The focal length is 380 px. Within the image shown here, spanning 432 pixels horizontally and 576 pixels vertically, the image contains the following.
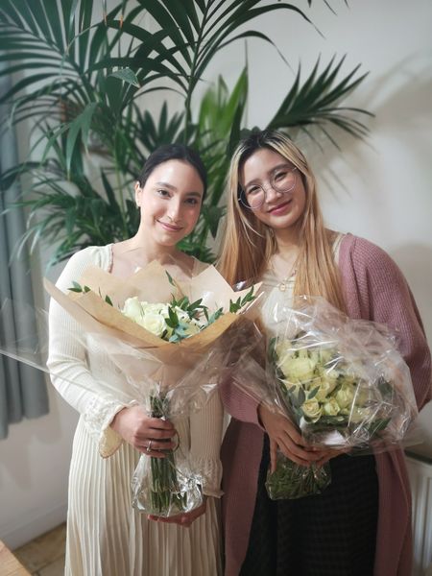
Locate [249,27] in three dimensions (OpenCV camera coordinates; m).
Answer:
(0.17, -1.31, 1.92)

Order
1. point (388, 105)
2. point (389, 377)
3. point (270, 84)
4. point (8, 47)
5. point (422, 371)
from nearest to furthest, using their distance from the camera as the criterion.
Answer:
point (389, 377)
point (422, 371)
point (8, 47)
point (388, 105)
point (270, 84)

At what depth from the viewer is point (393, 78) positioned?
1.52 metres

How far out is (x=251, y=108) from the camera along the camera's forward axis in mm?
1985

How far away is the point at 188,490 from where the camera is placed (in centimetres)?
93

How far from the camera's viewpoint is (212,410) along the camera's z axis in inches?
42.8

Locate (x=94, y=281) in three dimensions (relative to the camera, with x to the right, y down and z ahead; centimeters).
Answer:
(-27, -1, 85)

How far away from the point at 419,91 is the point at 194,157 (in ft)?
3.26

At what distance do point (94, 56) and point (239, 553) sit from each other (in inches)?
67.8

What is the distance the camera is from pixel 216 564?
1.17 m

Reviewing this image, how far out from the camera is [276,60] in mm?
1854

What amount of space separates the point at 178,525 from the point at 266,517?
0.26m

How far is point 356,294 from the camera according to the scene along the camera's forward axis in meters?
1.01

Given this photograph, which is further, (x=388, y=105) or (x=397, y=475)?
(x=388, y=105)

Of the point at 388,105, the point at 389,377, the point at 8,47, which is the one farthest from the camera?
the point at 388,105

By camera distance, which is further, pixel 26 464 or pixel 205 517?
pixel 26 464

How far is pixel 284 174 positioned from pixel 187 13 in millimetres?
594

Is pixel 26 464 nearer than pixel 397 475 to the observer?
No

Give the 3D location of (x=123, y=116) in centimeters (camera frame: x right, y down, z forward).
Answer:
(-48, -89, 198)

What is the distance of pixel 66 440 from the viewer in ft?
7.01

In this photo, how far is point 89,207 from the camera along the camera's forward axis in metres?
1.69

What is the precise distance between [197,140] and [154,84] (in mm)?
810

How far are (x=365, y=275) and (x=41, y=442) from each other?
6.15 feet
